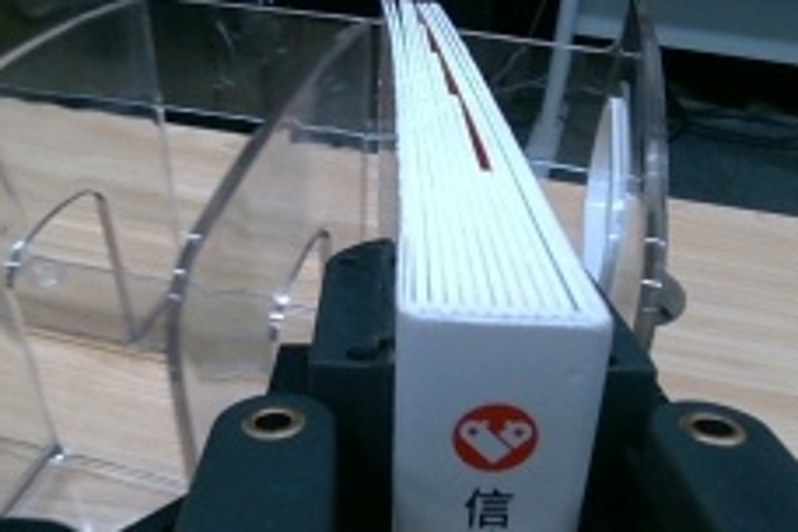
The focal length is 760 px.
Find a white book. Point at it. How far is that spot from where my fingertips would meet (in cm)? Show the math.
Where the fingertips would meet: at (447, 327), depth ≈ 11.2 cm
White book: at (505, 313), depth ≈ 6.7 cm
Ahead = object depth - fingertip depth = 6.7 - 11.2 = -4.5 cm
Right of the fingertips ≈ 0.2 cm
Down from the fingertips ≈ -0.4 cm
Total distance = √(ahead² + right² + down²) = √((-4.5)² + 0.2² + (-0.4)²) = 4.5 cm
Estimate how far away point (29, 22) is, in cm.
26.0
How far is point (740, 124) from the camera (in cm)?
190.2
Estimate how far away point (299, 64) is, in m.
0.253
